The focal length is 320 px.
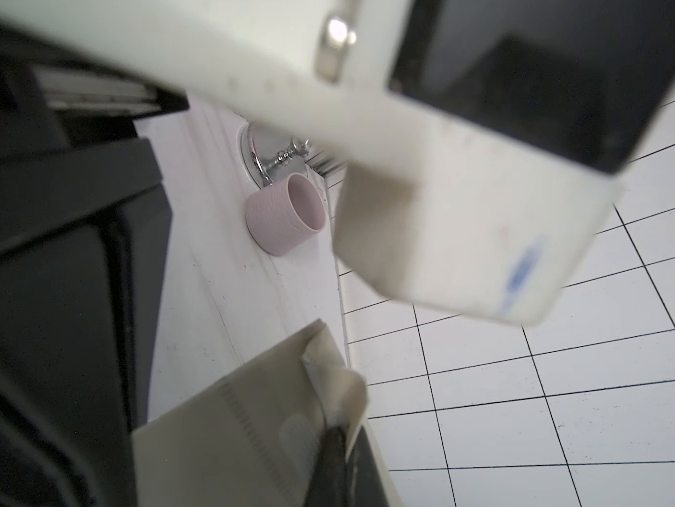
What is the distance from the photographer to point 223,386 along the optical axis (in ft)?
0.321

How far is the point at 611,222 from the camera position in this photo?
0.457 metres

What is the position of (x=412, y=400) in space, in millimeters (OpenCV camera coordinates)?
(129, 237, 550)

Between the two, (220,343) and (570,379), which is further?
(570,379)

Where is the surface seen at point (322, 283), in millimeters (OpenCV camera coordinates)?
(-28, 53, 602)

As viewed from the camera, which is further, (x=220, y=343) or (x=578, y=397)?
(x=578, y=397)

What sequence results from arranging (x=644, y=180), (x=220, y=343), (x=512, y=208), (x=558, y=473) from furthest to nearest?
(x=644, y=180)
(x=558, y=473)
(x=220, y=343)
(x=512, y=208)

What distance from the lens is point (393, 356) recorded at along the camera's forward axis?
1.933ft

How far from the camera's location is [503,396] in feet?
1.558

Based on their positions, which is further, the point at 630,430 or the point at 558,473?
the point at 558,473

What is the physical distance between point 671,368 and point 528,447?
196 millimetres

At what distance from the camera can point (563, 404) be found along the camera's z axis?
1.418ft

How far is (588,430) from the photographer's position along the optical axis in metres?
0.410

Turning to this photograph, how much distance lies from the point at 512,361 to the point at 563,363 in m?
0.065

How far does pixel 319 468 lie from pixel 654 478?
51.7 centimetres

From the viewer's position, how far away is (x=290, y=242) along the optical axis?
0.486m

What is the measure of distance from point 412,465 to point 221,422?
531 millimetres

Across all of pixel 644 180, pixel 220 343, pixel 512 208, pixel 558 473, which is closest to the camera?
pixel 512 208

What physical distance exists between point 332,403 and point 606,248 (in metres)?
0.526

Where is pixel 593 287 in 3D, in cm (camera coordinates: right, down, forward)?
(36.4, 4.5, 44.8)

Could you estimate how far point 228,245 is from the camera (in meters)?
0.446

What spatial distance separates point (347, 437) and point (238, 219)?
428 millimetres

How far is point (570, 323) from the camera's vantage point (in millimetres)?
453
